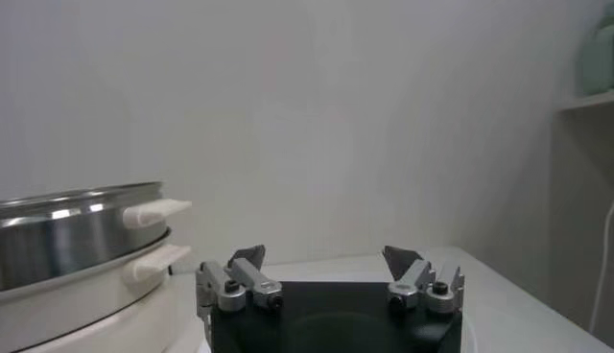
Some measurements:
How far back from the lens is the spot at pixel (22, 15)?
About 663 mm.

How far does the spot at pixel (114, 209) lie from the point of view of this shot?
About 340 mm.

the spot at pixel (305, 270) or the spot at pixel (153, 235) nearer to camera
The spot at pixel (153, 235).

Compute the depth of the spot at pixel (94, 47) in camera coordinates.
About 665 mm.

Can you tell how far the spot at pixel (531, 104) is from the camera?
About 691 mm.

